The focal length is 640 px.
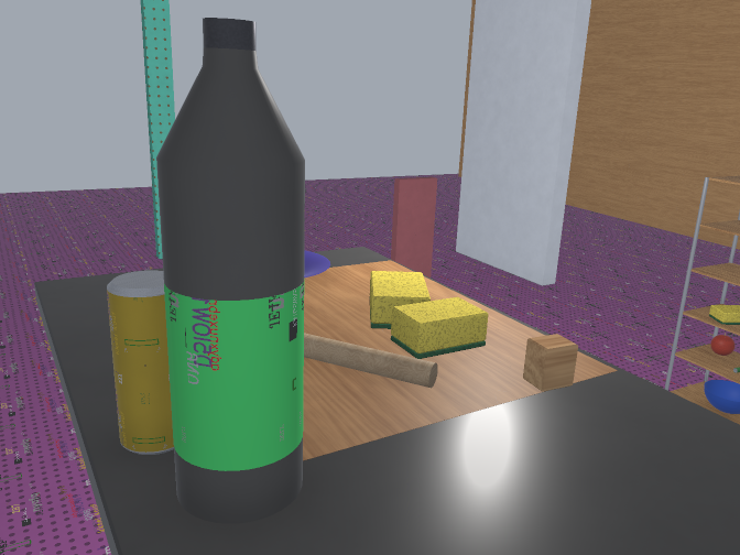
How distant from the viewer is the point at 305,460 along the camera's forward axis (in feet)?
1.626

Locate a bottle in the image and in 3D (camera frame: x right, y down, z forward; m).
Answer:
[234,286], at (-0.079, 0.005, 0.376)

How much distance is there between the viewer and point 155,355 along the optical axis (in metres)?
0.471

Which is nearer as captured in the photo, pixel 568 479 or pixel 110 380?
pixel 568 479

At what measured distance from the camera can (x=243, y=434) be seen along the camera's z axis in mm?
406

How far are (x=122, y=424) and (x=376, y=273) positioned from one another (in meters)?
0.411

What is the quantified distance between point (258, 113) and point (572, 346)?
393 millimetres

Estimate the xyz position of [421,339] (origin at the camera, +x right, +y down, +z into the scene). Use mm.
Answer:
(54, 66, 674)

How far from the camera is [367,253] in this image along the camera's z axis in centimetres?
108.4

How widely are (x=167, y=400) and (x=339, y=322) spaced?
0.315 m

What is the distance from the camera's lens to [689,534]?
0.425 metres

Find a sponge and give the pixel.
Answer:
(393, 294)

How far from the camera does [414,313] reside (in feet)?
2.291

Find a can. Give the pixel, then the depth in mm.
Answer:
[141,361], 470 mm

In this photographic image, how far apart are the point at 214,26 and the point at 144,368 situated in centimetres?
24.6

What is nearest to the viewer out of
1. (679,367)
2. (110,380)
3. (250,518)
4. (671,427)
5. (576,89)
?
(250,518)

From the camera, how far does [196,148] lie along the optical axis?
359 mm

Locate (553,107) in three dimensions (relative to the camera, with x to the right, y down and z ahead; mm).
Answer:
(801, -743, 2771)

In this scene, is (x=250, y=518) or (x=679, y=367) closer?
(x=250, y=518)

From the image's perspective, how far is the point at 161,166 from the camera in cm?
37.3
